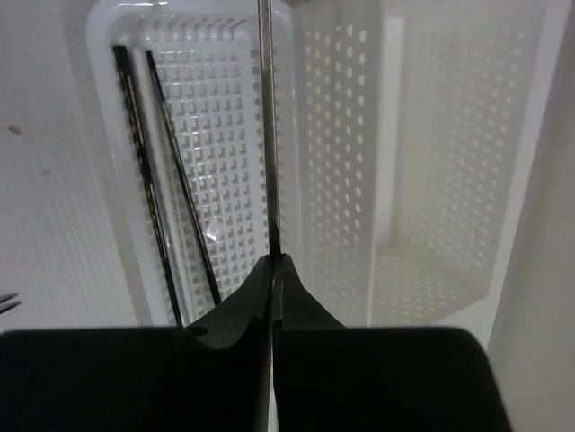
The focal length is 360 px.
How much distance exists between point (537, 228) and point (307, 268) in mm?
385

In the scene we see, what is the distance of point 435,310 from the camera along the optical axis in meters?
0.25

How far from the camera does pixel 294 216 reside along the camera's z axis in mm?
238

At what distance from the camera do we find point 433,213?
29.1 centimetres

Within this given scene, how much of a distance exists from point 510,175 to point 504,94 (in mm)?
50

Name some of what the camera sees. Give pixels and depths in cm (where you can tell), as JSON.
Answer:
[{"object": "white perforated basket", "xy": [211, 139], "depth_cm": 22.4}, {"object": "thin dark stick", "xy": [267, 135]}]

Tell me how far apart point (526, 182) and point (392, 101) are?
255 millimetres

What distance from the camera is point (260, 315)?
86 mm

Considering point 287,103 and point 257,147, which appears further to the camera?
point 257,147

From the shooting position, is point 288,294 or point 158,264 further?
point 158,264

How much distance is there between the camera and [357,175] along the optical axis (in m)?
0.18

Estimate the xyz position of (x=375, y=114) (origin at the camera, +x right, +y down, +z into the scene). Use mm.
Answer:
(39, -47, 160)

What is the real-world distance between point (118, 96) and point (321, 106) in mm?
111

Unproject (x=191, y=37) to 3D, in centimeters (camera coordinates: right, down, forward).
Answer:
(-5.4, -10.0, 19.5)

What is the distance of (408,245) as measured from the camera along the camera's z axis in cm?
32.4

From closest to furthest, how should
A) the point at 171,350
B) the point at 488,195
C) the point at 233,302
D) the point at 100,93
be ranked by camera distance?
the point at 171,350
the point at 233,302
the point at 100,93
the point at 488,195

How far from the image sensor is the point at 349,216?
19.7 cm

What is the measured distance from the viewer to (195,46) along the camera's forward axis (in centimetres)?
20.0
